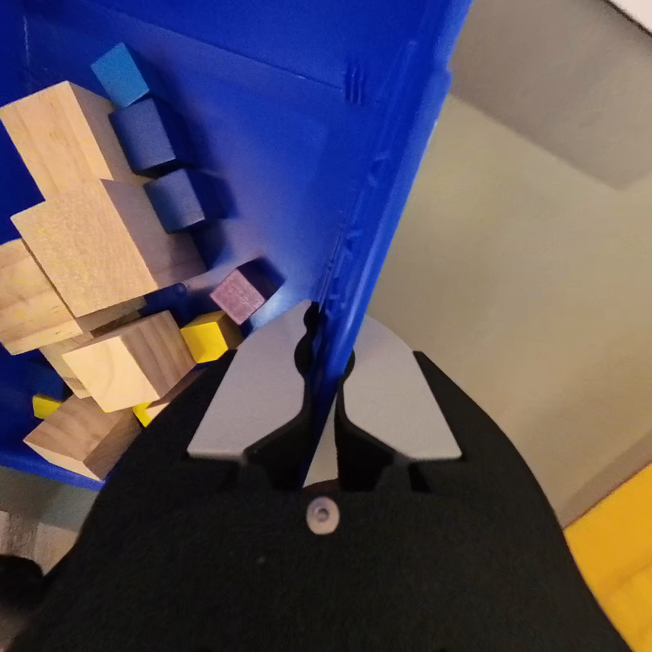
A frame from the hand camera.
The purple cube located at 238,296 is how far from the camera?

The camera is 0.154 metres from the purple cube located at 238,296.

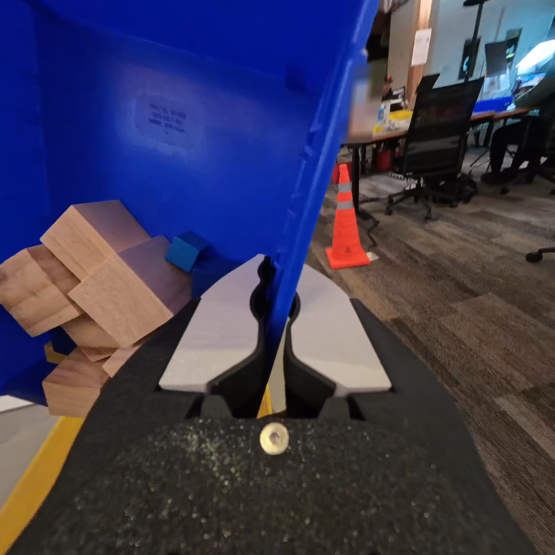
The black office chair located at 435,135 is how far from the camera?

The camera is 1.990 metres from the black office chair located at 435,135.

